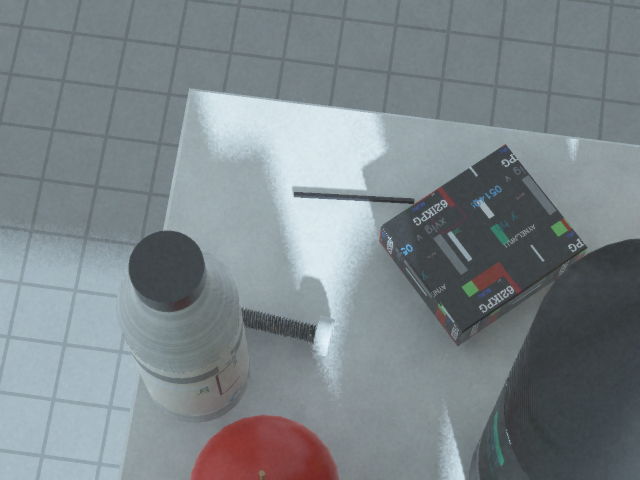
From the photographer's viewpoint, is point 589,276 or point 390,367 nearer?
point 589,276

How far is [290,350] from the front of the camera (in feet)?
2.53

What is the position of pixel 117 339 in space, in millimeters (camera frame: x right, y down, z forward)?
(-195, 96, 1504)

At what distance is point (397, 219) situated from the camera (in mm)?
767

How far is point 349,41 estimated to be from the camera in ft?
5.28

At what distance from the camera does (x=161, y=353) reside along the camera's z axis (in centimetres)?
64.8

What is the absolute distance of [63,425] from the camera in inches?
58.11

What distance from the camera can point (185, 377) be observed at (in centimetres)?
67.5

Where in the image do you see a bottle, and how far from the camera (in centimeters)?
[184,327], 63.5 centimeters

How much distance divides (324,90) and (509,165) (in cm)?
82.8

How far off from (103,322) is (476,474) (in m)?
0.85

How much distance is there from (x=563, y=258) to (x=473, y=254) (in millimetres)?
44

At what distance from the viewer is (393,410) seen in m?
0.76

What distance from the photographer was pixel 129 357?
149.8 cm

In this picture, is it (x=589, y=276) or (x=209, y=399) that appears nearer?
(x=589, y=276)

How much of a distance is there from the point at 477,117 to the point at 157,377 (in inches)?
37.17

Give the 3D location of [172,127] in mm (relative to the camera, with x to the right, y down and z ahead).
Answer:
(-149, -114, 1578)

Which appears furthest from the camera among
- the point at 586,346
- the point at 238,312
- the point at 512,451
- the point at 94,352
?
the point at 94,352
